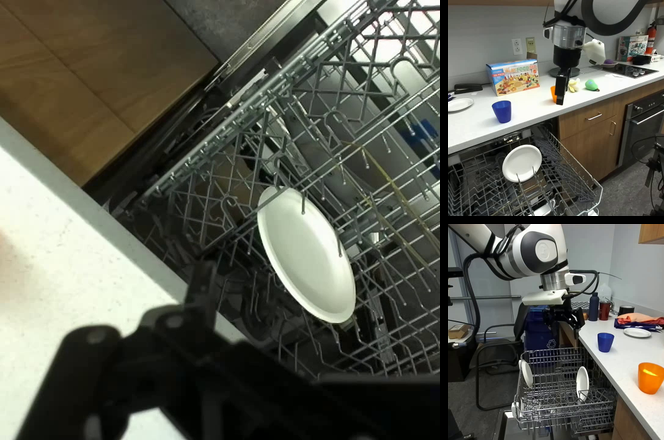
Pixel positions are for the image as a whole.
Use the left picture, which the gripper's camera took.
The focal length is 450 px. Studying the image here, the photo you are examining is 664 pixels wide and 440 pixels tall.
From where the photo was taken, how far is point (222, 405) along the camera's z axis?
3.69 inches

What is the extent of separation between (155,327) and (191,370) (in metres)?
0.020

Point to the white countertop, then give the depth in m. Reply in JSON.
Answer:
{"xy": [1, 342], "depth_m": 0.419}

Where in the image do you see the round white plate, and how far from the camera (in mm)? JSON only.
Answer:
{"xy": [305, 253], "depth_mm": 534}

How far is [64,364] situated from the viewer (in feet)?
0.329

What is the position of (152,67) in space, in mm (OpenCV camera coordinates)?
(-101, -233, 692)

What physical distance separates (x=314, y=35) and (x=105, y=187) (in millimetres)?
604

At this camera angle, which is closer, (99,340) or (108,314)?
(99,340)

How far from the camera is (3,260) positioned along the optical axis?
1.226ft

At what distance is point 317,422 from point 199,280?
2.79 inches

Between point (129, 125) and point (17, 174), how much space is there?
207 millimetres

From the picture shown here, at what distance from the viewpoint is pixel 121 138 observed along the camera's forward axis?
48.8 cm

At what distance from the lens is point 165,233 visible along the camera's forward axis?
52.7 centimetres

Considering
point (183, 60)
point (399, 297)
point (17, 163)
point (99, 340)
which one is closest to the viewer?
point (99, 340)

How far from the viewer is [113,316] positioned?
38.5cm

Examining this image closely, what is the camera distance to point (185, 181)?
0.514 metres

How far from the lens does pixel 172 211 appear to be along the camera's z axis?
0.526 meters

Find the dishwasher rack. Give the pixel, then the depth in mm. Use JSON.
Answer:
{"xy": [250, 113], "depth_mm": 433}

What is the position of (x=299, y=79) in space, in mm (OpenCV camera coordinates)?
(78, -138, 436)

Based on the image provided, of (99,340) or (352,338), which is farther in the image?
(352,338)
